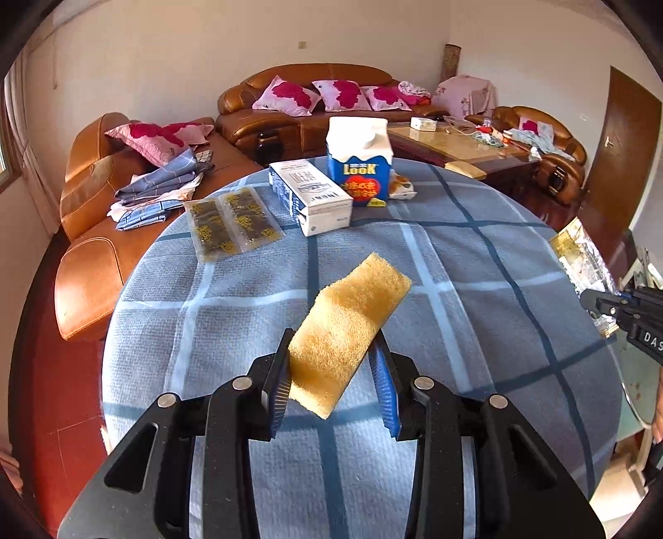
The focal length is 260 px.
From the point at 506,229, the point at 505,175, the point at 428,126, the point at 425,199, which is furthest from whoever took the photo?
the point at 428,126

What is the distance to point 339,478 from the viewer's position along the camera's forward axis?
11.4 cm

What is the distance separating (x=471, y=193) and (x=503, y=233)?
0.328 ft

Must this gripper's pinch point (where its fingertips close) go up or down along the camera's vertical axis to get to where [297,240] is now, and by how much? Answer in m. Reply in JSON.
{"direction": "up", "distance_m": 0.069}

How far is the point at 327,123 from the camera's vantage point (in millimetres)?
1677

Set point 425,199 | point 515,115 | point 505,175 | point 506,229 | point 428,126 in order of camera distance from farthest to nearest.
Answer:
point 515,115 → point 428,126 → point 505,175 → point 425,199 → point 506,229

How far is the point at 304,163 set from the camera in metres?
0.321

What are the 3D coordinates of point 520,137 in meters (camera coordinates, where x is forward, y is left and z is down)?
(1.864, -1.989, -1.431)

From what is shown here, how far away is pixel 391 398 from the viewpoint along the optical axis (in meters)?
0.076

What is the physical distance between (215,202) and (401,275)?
0.881 ft

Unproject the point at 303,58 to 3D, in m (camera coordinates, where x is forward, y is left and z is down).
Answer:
(1.959, 0.300, -2.224)

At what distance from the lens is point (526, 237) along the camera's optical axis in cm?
27.0

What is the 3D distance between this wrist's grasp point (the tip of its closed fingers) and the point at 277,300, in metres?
0.091

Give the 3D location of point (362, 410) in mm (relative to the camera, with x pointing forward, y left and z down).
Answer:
(144, -19, 87)

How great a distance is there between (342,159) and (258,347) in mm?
217

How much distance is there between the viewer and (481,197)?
0.338 m

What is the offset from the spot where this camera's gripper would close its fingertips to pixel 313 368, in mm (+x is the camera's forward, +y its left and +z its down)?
(-33, 7, 3)

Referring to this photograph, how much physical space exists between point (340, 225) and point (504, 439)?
25.2cm

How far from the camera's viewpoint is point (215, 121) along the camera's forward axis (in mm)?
1881

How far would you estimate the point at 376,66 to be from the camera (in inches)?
93.06

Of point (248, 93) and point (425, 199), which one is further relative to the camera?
point (248, 93)

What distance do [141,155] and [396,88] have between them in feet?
8.324

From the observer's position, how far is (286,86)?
1.727 meters

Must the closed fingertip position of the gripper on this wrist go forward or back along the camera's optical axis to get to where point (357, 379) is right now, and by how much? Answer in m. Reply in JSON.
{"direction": "forward", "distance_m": 0.029}

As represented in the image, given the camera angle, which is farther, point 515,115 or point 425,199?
point 515,115

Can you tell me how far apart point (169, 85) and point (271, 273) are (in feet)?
8.282

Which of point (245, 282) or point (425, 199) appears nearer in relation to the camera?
point (245, 282)
